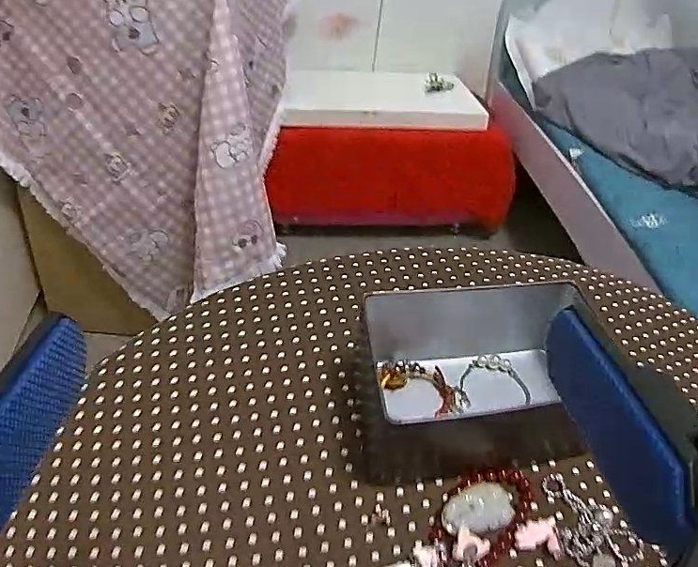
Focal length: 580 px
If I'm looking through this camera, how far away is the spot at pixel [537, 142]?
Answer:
Approximately 56.3 in.
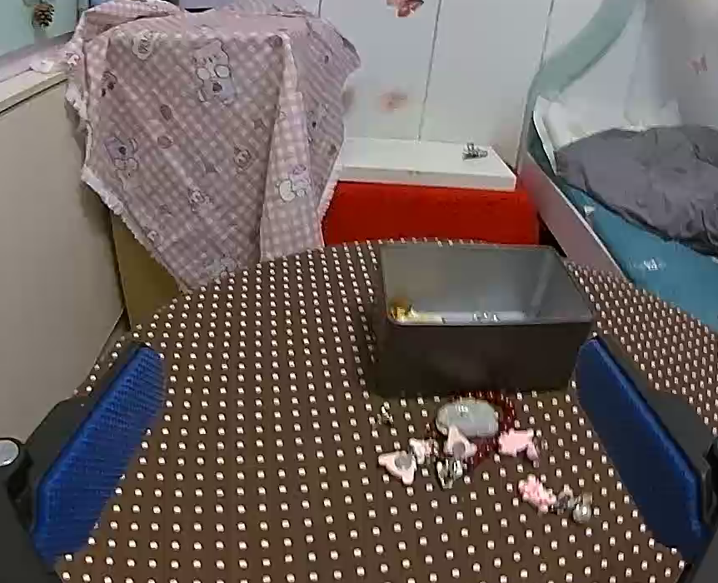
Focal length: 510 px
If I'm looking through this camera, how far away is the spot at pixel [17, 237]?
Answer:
Approximately 30.2 in.
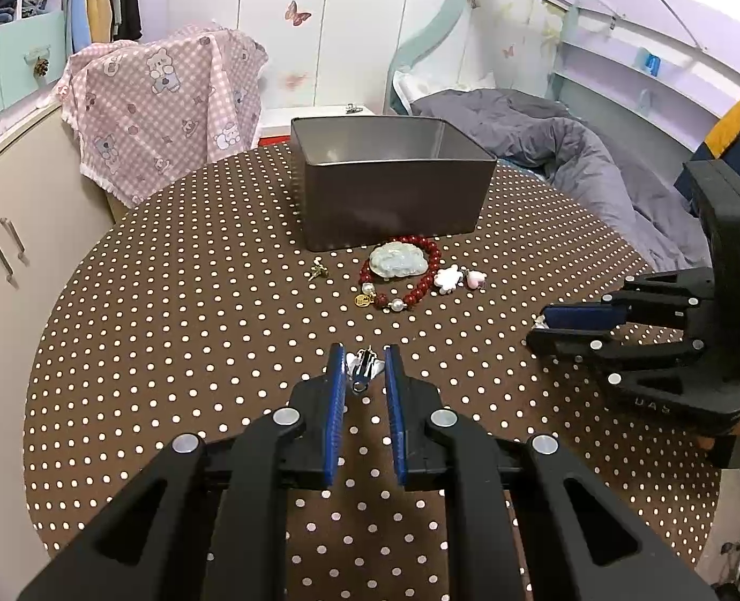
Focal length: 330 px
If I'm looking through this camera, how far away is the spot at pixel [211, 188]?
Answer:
Approximately 10.7 in.
